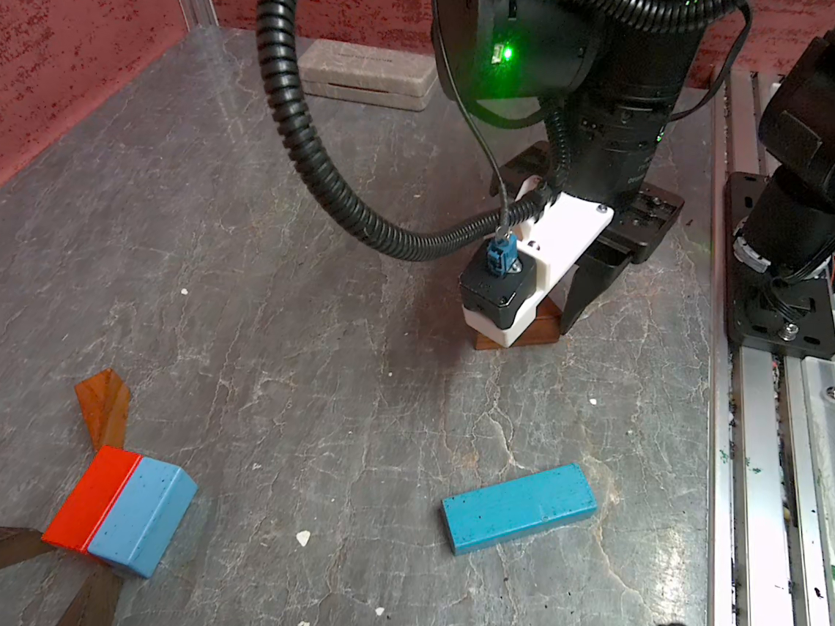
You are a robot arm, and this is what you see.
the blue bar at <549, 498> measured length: 9 cm
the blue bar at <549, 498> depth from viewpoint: 30 cm
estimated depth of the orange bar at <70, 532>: 28 cm
